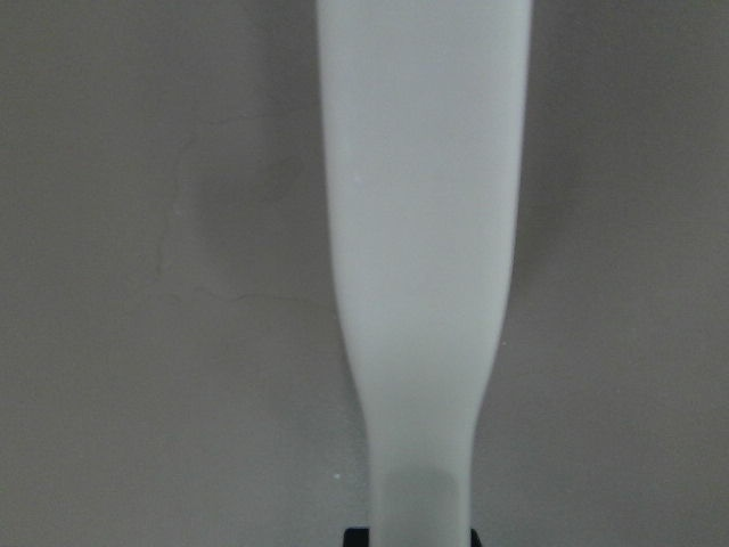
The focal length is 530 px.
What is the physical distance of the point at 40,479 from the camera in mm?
252

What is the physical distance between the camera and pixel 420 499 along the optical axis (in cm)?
18.3

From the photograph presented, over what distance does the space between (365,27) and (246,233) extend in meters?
0.090

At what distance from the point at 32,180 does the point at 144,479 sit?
5.59 inches

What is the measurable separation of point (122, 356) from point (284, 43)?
0.481 ft

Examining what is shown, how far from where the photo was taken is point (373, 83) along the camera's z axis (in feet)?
0.528

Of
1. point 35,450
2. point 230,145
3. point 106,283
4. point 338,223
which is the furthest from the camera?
point 35,450

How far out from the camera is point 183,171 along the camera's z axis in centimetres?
20.3

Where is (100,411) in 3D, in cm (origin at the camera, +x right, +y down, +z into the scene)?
(-12.0, 6.3, 23.8)

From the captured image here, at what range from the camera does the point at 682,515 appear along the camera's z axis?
0.766 feet

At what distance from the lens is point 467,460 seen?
196 millimetres

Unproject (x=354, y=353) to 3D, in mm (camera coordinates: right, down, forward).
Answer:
(-4, 28, 180)

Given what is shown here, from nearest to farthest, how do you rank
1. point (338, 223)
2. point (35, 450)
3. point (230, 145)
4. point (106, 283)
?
point (338, 223) < point (230, 145) < point (106, 283) < point (35, 450)

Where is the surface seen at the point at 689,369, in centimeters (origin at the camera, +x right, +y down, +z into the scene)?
(13.2, 4.0, 21.4)

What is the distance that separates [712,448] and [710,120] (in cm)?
13.7

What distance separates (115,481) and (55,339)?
75 millimetres

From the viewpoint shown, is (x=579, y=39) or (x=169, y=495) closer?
(x=579, y=39)

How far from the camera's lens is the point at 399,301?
0.559ft

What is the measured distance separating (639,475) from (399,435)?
0.123 meters

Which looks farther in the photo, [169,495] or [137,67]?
[169,495]

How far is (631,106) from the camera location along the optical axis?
0.611 feet

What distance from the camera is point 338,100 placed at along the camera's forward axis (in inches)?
6.55

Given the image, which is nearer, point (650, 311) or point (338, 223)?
point (338, 223)
